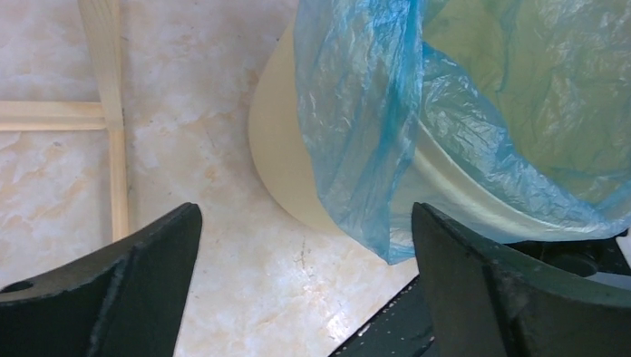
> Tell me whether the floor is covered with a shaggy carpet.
No, the floor is a smooth, pale surface with a marbled look.
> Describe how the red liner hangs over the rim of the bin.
The liner is actually blue, and it drapes loosely over the rim and down the outside.
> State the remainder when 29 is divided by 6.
The remainder is 5
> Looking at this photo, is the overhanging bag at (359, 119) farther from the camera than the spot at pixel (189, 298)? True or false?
False
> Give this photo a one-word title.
Bin
